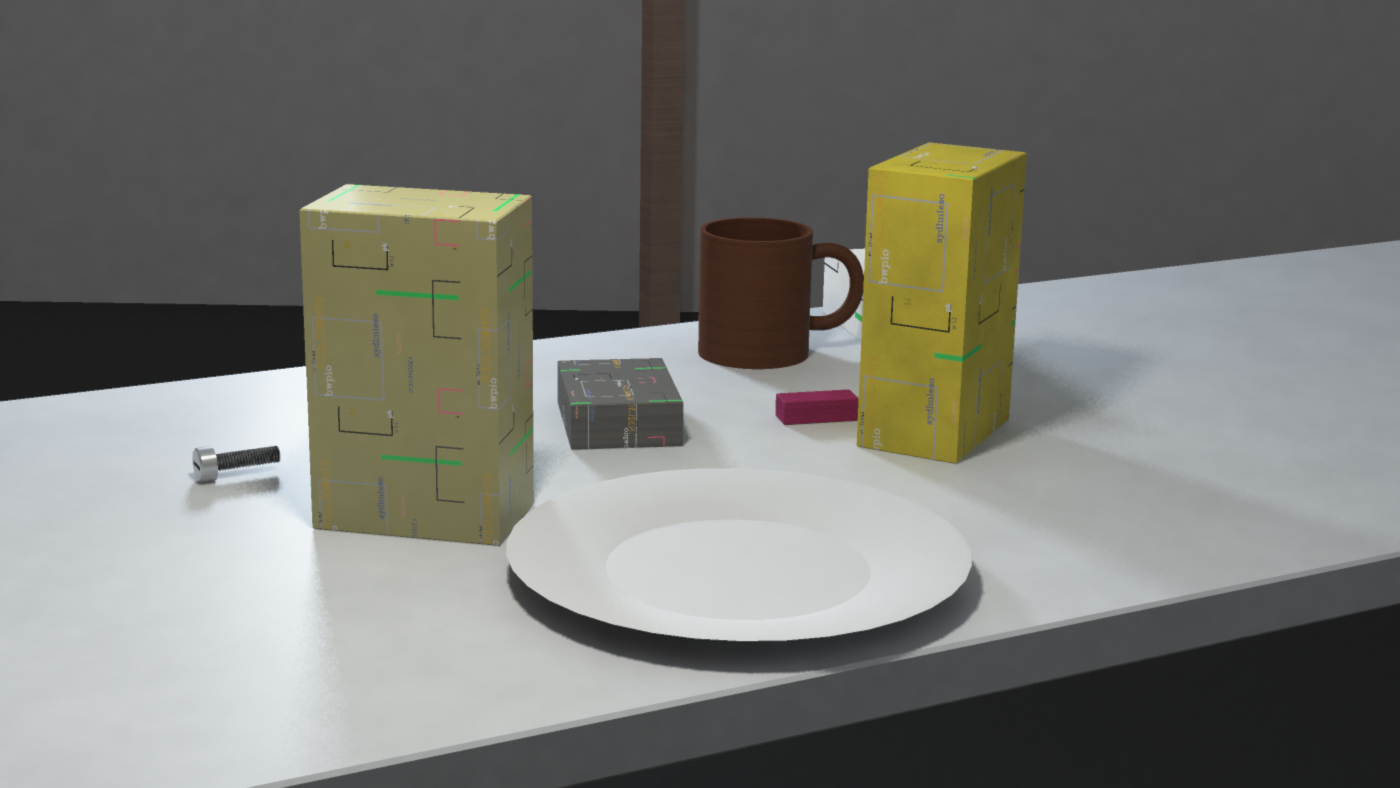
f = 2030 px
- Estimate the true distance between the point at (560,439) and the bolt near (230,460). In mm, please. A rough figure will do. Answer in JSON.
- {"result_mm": 191}
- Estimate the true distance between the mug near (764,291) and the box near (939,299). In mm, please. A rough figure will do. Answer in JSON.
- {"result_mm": 202}
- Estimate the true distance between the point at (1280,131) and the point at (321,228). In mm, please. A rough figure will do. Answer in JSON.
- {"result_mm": 3453}
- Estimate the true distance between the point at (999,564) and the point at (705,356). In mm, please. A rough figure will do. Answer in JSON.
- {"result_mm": 380}
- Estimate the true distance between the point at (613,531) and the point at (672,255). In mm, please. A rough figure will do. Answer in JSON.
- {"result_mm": 3006}
